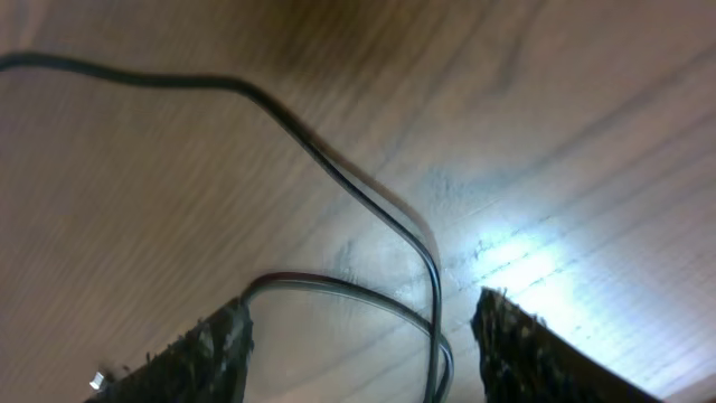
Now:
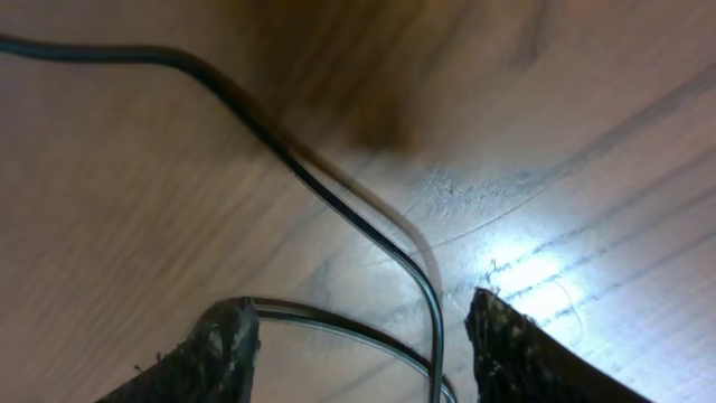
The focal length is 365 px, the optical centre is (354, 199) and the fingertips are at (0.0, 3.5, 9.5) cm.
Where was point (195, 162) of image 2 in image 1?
[248, 165]
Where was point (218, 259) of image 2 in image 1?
[264, 240]
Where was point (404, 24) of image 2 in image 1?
[413, 61]
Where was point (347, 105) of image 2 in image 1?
[369, 121]
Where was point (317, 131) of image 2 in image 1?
[345, 141]
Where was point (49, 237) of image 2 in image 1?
[126, 225]
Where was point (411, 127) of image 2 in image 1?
[417, 137]
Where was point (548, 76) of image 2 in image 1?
[520, 100]
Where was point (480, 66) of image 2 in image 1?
[469, 93]
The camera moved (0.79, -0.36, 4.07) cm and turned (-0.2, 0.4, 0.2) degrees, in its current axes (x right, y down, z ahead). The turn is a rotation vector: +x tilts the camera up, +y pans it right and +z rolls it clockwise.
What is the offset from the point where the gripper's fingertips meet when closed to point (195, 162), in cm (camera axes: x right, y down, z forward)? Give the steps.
In image 1: (248, 165)
Lens distortion: small
With the camera's turn undone = (248, 165) rotated by (0.2, -0.4, -0.2) degrees = (245, 164)
Parallax in x = 245 - 195 = 50 px
Pixels from centre = 245 - 354 = -109 px
Depth = (focal length × move right - pixels from centre × move ahead) / parallax = (365 × 0.79 - (-109) × 4.07) / 50 = (288.35 - (-443.63)) / 50 = 731.98 / 50 = 14.6 cm
Right of the camera = (x - centre x) × depth / focal length = (195 - 354) × 14.6 / 365 = -6.4 cm
Down from the camera = (y - centre y) × depth / focal length = (162 - 199) × 14.6 / 365 = -1.5 cm
Offset = (right, down, depth) - fingertips = (-6.4, -1.5, 14.6) - (0.0, 3.5, 9.5) = (-6.4, -5.0, 5.1) cm
Between the fingers? no
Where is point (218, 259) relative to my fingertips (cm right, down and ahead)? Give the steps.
In image 1: (264, 240)
Lens distortion: small
With the camera's turn undone = (264, 240) rotated by (0.2, -0.4, -0.2) degrees = (261, 239)
Parallax in x = 261 - 218 = 43 px
Pixels from centre = 261 - 354 = -93 px
Depth = (focal length × move right - pixels from centre × move ahead) / parallax = (365 × 0.79 - (-93) × 4.07) / 43 = (288.35 - (-378.51)) / 43 = 666.86 / 43 = 15.5 cm
Right of the camera = (x - centre x) × depth / focal length = (218 - 354) × 15.5 / 365 = -5.8 cm
Down from the camera = (y - centre y) × depth / focal length = (259 - 199) × 15.5 / 365 = 2.5 cm
Offset = (right, down, depth) - fingertips = (-5.8, 2.5, 15.5) - (0.0, 3.5, 9.5) = (-5.8, -1.0, 6.0) cm
Between the fingers? no
